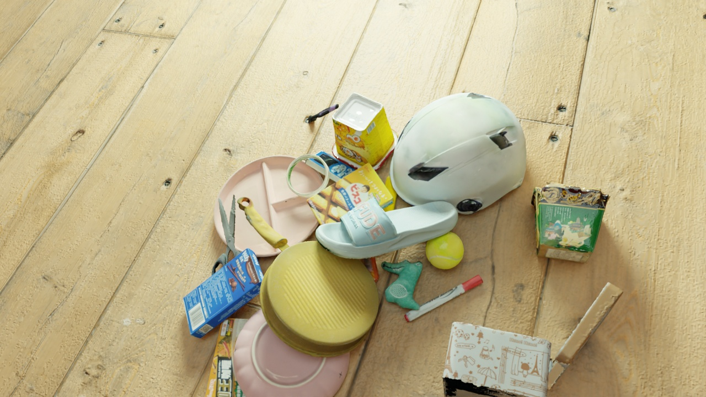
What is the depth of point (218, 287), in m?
0.879
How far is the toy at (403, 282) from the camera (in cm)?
87.5
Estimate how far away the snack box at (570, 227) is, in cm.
84.0
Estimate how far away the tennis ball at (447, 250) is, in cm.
87.0
